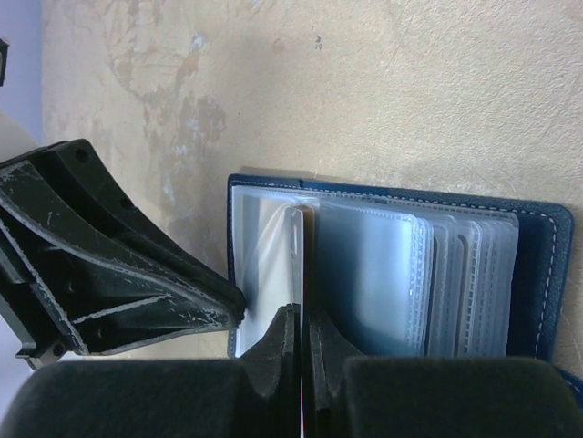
From the camera's viewpoint, the closer of pixel <217, 64> and pixel <143, 173> is pixel <217, 64>.
From the camera's viewpoint, the closer of pixel <223, 38> and pixel <367, 246> is pixel <367, 246>.
From the camera's viewpoint, the closer of pixel <579, 399> and pixel <269, 155> is pixel <579, 399>.
The range from the camera to pixel <507, 344> is 10.7 cm.
